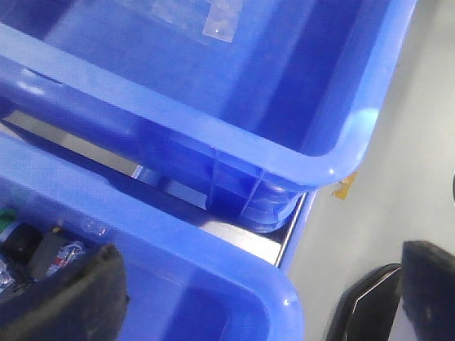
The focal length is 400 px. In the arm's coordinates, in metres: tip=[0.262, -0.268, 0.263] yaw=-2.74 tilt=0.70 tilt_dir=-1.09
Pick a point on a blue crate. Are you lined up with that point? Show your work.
Blue crate: at (247, 101)
Where the gripper would land if lowered straight down: (264, 303)
Offset right in the picture: about -0.023 m
Offset up in the picture: about 0.186 m
Picture right, in the arm's axes = (cos(yaw), sin(yaw)) = (cos(-2.74), sin(-2.74)) = (-0.920, -0.391)
Picture up, in the arm's axes = (-sin(yaw), cos(yaw)) = (0.391, -0.920)
Move = offset right * picture right + offset up * picture up = -0.023 * (-0.920, -0.391) + 0.186 * (0.391, -0.920) = (0.094, -0.162) m
Target = tip + move = (0.262, -0.268) + (0.094, -0.162) = (0.356, -0.430) m
Length of the move = sqrt(0.094^2 + (-0.162)^2) = 0.187 m
Lined up (within 0.02 m)? 0.187 >= 0.02, so no
